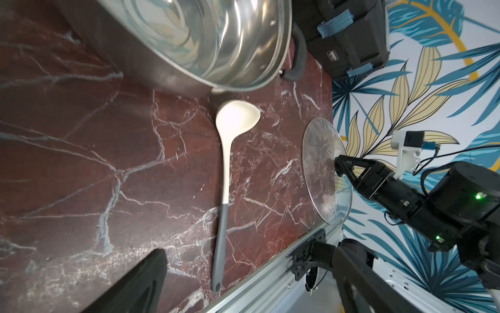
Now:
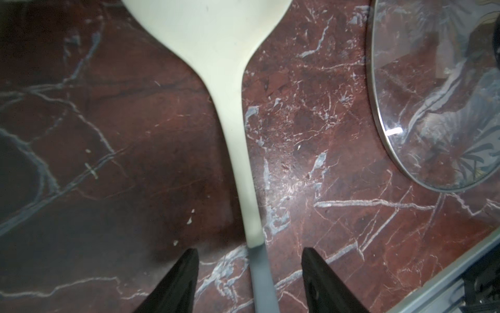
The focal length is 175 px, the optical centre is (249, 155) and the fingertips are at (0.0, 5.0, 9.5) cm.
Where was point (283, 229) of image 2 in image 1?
[231, 204]
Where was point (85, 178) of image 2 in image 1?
[173, 158]
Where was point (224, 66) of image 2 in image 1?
[228, 137]
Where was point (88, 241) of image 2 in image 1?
[165, 184]
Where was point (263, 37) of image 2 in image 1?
[243, 131]
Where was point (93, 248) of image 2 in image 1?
[165, 188]
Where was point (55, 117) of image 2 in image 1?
[173, 134]
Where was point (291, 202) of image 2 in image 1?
[236, 194]
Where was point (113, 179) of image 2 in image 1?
[182, 162]
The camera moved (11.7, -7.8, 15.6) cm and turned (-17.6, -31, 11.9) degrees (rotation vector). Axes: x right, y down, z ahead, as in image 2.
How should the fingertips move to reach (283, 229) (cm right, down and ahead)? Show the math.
Match in image 1: (231, 204)
Lens distortion: small
With the camera's turn undone = (231, 204) rotated by (17.6, 31, -11.9) degrees = (336, 142)
Shift in y = 142 - 229 = -87 px
Pixels from centre = 142 - 155 = -13 px
Depth = (focal length * move down - pixels from centre * move ahead) / shift = (175 * (-7.8) - (-13) * 15.6) / (-87) = (-1365 - (-202.8)) / (-87) = -1162.2 / (-87) = 13.4 cm
Right of the camera: about 2.5 cm
Down from the camera: about 5.2 cm
From the fingertips = (right, down, depth) - fingertips = (2.5, 5.2, 13.4) - (0.0, 5.0, 9.5) = (2.5, 0.2, 3.9) cm
If I closed now, would that point be between the fingertips? no
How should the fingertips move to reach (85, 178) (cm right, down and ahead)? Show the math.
Match in image 1: (173, 158)
Lens distortion: small
With the camera's turn undone = (173, 158) rotated by (17.6, 31, -11.9) degrees = (268, 109)
Shift in x = 268 - 85 = 183 px
Pixels from centre = 268 - 249 = 19 px
Depth = (focal length * move right - pixels from centre * move ahead) / shift = (175 * 11.7 - 19 * 15.6) / 183 = (2047.5 - 296.4) / 183 = 1751.1 / 183 = 9.6 cm
Right of the camera = (x - centre x) * depth / focal length = (85 - 249) * 9.6 / 175 = -9.0 cm
Down from the camera = (y - centre y) * depth / focal length = (178 - 155) * 9.6 / 175 = 1.3 cm
From the fingertips = (right, down, depth) - fingertips = (-9.0, 1.3, 9.6) - (0.0, 5.0, 9.5) = (-9.0, -3.7, 0.1) cm
If I closed now, would that point be between the fingertips? no
